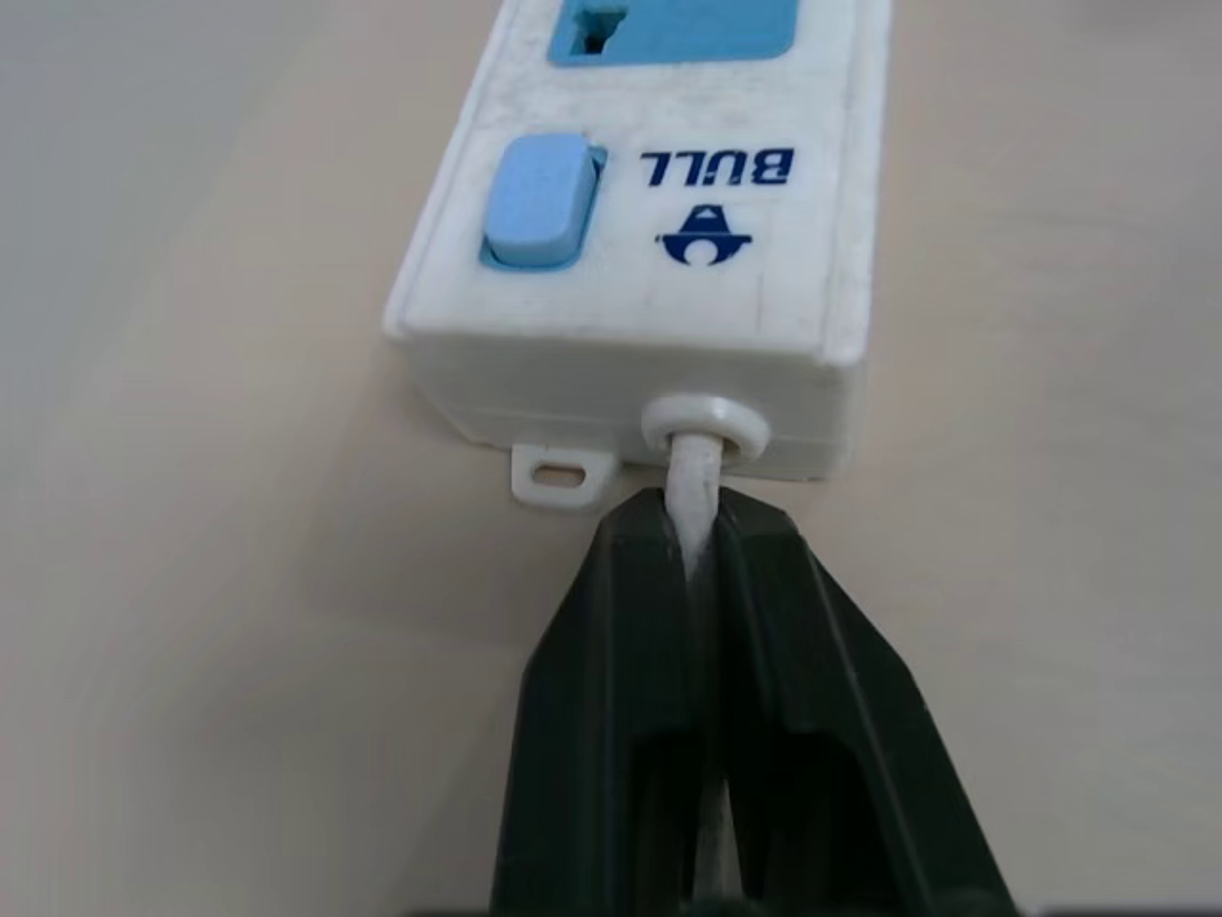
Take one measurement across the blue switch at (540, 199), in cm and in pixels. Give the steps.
True size: about 1.3 cm
Edges: (490, 190), (588, 209)
Apparent size = sqrt((588 - 490)^2 + (209 - 190)^2) = 100 px
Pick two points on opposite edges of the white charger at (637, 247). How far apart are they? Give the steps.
True size: about 5.8 cm
Edges: (416, 232), (872, 264)
Apparent size = sqrt((872 - 416)^2 + (264 - 232)^2) = 457 px
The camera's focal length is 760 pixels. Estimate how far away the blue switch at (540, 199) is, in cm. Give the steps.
Depth = focal length * true size / apparent size = 760 * 1.3 / 100 = 9.9 cm
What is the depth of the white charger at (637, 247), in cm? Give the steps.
Depth = focal length * true size / apparent size = 760 * 5.8 / 457 = 9.6 cm
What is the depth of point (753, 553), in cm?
7.8
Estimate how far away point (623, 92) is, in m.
0.10
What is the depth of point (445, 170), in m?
0.10
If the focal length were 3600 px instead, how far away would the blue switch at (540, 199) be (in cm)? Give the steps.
Depth = focal length * true size / apparent size = 3600 * 1.3 / 100 = 46.8 cm
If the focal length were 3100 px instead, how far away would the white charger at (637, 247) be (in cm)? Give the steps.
Depth = focal length * true size / apparent size = 3100 * 5.8 / 457 = 39.3 cm
